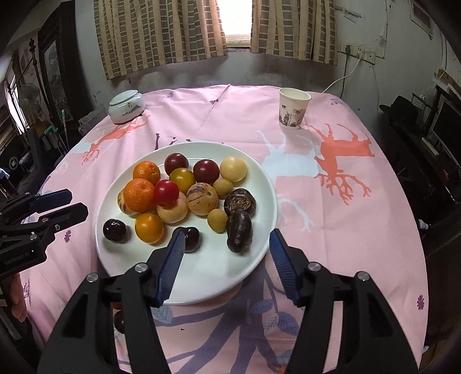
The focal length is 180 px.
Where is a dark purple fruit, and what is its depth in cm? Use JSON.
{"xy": [191, 233], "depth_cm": 19.3}
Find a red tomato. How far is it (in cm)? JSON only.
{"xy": [165, 191], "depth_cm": 19.8}
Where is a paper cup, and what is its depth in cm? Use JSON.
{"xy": [295, 100], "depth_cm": 30.6}
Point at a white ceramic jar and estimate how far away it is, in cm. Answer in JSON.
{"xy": [127, 105], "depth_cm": 45.3}
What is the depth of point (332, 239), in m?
0.194
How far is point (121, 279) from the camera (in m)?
0.064
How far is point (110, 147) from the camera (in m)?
0.391
